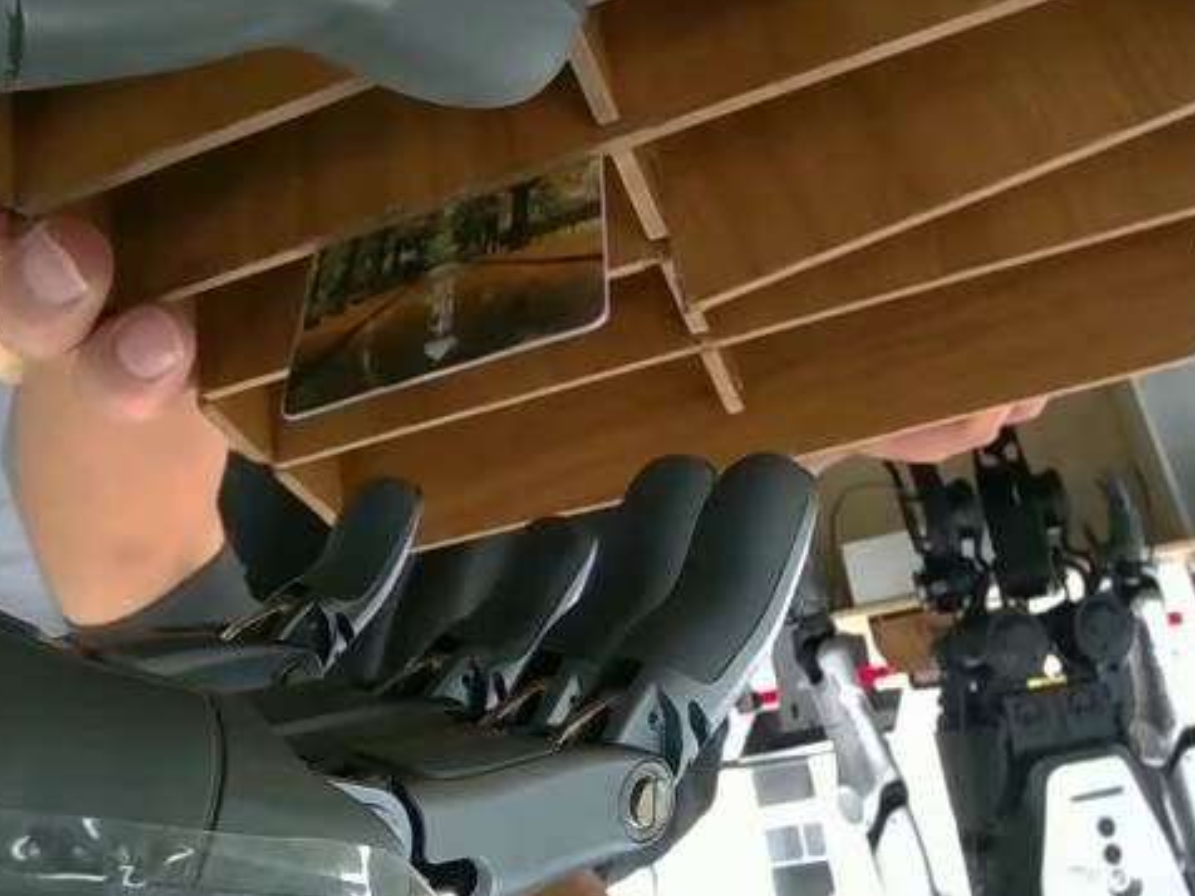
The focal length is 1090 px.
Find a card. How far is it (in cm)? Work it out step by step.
Pixel: (445, 287)
Endpoints: (297, 334), (606, 237)
Span in pixels = sqrt((606 - 297)^2 + (334 - 237)^2) = 324 px
Actual span: about 5.2 cm
Distance from the camera = focal length * actual span / span in pixels = 1090 * 5.2 / 324 = 17.5 cm
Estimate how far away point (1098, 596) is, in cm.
202.9
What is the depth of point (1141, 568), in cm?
211.0
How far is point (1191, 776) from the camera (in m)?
2.025
